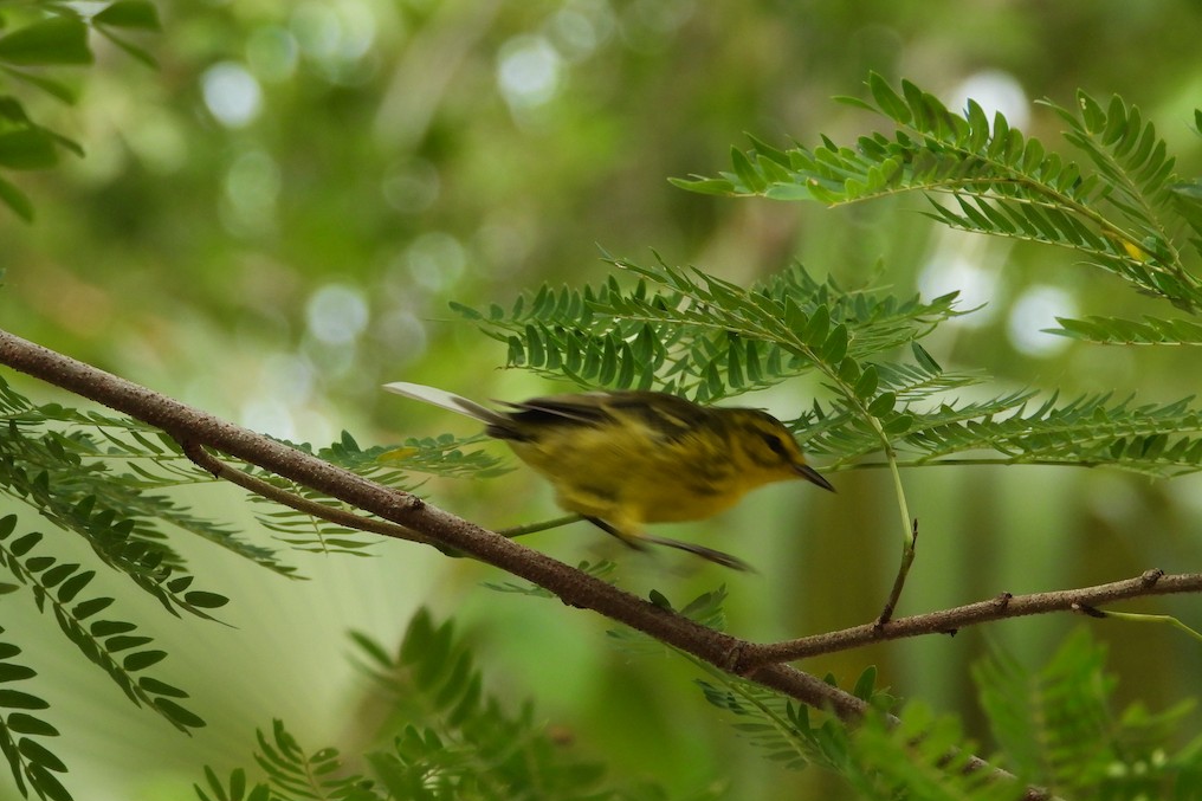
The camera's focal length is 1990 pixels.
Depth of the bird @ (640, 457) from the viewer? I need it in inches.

20.2

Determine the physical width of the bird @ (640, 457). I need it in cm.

3.9

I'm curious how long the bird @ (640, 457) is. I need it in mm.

120

